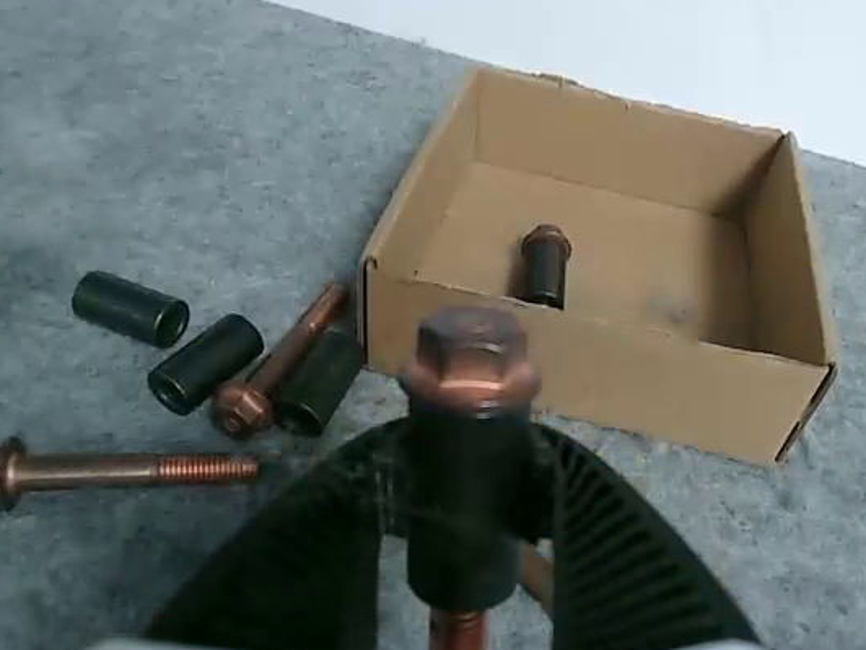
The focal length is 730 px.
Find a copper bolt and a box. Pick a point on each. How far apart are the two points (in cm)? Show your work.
Copper bolt: at (4, 471), depth ≈ 20.2 cm
Box: at (549, 140), depth ≈ 35.9 cm
Difference in the image plane ≈ 20.1 cm
Depth difference = 35.9 - 20.2 = 15.7 cm
Straight-line distance = √(difference in the image plane² + depth difference²) = √(20.1² + 15.7²) = 25.5 cm
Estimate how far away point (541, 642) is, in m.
0.199
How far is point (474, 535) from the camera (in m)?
0.109
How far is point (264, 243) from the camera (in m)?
0.305
